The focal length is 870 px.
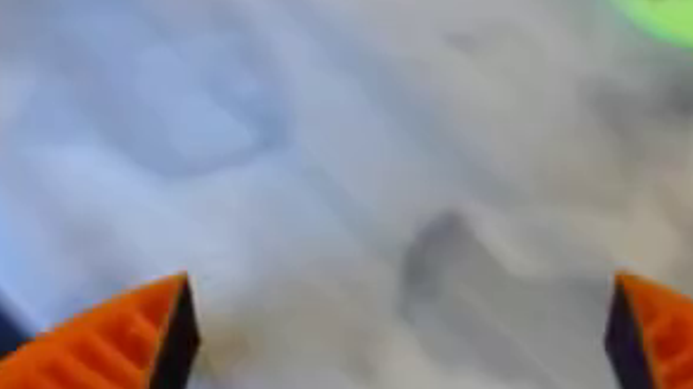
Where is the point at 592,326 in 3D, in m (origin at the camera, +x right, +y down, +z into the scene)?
(0.095, 0.051, 0.328)

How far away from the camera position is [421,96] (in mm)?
342

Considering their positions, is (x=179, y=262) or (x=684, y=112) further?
(x=179, y=262)

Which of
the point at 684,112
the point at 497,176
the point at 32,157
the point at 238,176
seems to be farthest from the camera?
the point at 32,157

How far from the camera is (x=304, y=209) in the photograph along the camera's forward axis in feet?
1.20

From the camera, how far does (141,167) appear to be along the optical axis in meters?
0.39

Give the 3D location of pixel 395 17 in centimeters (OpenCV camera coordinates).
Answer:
(1.9, -6.8, 34.2)

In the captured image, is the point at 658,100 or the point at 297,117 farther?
the point at 297,117

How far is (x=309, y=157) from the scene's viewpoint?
0.36m

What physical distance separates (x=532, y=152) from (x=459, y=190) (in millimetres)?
32

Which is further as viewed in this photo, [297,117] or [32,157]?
[32,157]

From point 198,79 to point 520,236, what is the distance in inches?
5.96

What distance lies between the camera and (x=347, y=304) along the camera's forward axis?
365mm

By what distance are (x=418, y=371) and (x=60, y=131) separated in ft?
0.64

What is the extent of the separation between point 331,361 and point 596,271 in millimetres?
120

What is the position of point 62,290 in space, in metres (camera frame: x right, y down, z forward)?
(-0.135, 0.046, 0.419)

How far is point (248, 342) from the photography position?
1.264 ft

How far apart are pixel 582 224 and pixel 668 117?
0.161ft

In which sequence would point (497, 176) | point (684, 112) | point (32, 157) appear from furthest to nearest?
point (32, 157)
point (497, 176)
point (684, 112)

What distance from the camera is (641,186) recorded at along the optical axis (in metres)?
0.32

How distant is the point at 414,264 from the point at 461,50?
8.6 centimetres

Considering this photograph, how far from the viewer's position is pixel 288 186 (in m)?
0.37

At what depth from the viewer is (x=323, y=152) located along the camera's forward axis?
360 millimetres
